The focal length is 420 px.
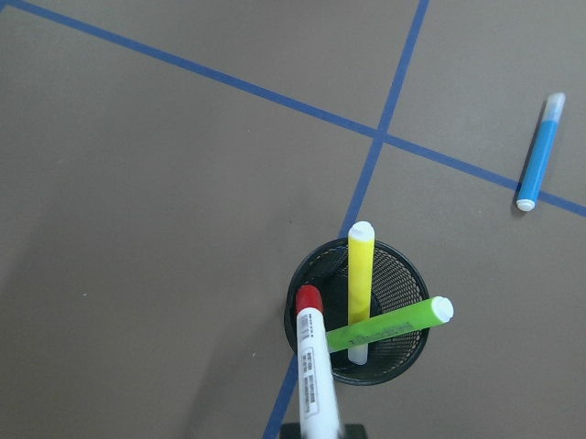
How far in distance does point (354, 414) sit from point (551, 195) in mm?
273

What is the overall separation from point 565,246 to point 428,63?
0.221m

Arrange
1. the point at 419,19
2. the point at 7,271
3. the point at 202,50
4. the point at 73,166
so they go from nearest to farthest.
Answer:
1. the point at 7,271
2. the point at 73,166
3. the point at 202,50
4. the point at 419,19

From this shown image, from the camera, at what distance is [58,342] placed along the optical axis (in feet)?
1.090

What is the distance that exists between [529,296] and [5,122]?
49.3 cm

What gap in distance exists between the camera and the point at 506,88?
43.4 cm

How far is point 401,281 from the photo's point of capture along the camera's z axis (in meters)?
0.294

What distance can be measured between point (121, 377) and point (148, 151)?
0.634 feet

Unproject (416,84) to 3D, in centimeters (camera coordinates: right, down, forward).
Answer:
(12.4, -13.8, 42.8)

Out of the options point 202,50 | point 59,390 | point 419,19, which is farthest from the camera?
point 419,19

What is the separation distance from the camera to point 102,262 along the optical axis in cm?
35.3

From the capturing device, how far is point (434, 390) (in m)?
0.341

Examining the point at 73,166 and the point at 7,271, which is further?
the point at 73,166

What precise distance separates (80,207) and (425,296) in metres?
0.290

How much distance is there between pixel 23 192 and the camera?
1.200 feet

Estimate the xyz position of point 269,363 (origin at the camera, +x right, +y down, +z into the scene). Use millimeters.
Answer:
(-19, 113, 339)

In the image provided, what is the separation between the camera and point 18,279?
1.129ft

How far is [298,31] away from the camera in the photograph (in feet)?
1.438

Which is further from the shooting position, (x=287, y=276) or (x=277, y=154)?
(x=277, y=154)

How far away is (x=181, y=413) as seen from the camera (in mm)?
324

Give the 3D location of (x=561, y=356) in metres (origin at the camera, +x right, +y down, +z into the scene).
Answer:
(0.226, 0.114, 0.356)

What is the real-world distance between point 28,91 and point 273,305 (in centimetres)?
30.4

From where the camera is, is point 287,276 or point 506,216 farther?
point 506,216
